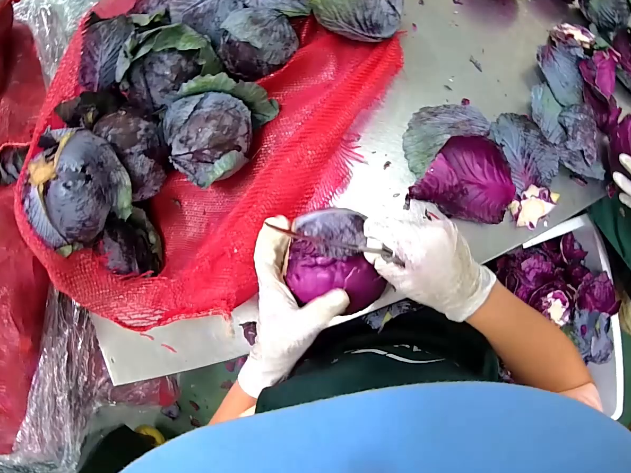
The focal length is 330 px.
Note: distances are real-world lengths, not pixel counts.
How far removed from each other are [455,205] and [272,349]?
0.30 metres

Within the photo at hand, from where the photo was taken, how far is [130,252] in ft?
1.40

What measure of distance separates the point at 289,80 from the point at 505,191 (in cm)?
36.6

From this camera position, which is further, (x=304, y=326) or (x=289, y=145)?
(x=289, y=145)

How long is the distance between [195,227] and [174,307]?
13.9cm

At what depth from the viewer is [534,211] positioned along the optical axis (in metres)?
0.37

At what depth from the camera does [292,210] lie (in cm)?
43.3

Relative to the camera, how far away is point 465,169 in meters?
0.40

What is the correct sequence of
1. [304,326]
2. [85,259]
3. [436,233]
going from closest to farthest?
1. [436,233]
2. [304,326]
3. [85,259]

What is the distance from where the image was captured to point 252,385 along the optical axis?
33.7 cm

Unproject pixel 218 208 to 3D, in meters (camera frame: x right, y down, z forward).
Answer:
(-0.152, -0.042, 0.494)

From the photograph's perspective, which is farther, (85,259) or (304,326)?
(85,259)

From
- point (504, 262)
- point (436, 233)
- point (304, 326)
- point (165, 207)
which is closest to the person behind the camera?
point (436, 233)

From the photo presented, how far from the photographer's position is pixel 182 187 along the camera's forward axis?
0.50m

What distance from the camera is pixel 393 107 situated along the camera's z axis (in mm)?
453

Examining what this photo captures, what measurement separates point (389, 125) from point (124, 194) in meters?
0.39

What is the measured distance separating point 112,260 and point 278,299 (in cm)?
25.8

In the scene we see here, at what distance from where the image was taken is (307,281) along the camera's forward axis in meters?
0.33

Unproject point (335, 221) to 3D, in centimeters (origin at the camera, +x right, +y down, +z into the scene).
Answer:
(2.0, -1.6, 33.5)

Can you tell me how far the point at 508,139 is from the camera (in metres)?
0.37

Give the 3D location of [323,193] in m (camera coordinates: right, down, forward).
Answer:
(0.011, -0.057, 0.434)

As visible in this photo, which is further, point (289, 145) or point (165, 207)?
point (165, 207)

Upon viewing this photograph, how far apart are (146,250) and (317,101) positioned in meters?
0.35
